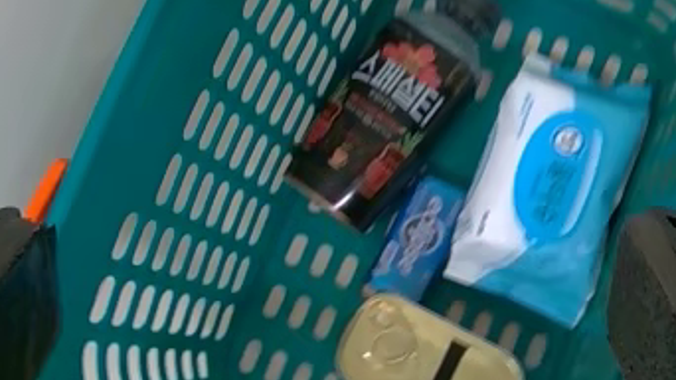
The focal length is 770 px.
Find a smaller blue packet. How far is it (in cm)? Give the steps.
Pixel: (416, 248)
Edges: (391, 228), (448, 251)
Apparent size = √((448 - 391)² + (251 - 228)²) = 61 px
True size ≈ 3.7 cm
Depth = focal length · true size / apparent size = 770 · 3.7 / 61 = 46.7 cm
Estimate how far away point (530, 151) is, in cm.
44.5
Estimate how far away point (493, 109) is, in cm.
50.1
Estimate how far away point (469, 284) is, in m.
0.479
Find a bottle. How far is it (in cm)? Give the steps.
Pixel: (372, 129)
Edges: (356, 64), (443, 126)
Apparent size = √((443 - 356)² + (126 - 64)²) = 107 px
True size ≈ 6.3 cm
Depth = focal length · true size / apparent size = 770 · 6.3 / 107 = 45.3 cm
